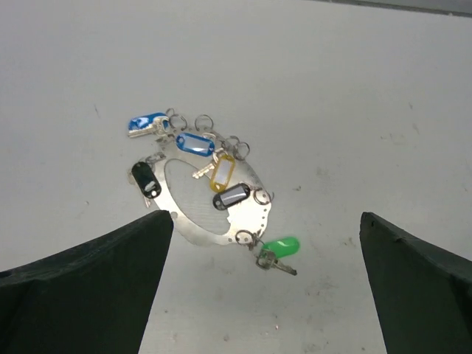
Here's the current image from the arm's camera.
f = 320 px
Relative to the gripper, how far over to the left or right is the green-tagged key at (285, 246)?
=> Right: 0.6 inches.
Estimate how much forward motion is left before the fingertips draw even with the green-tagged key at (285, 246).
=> 4.1 inches.
